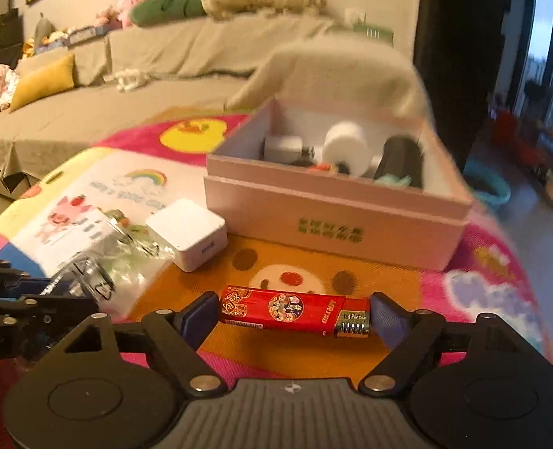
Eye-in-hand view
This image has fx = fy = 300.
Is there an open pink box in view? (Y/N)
Y.
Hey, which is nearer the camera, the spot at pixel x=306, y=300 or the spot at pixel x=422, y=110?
The spot at pixel x=306, y=300.
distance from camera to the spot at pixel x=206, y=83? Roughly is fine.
953 millimetres.
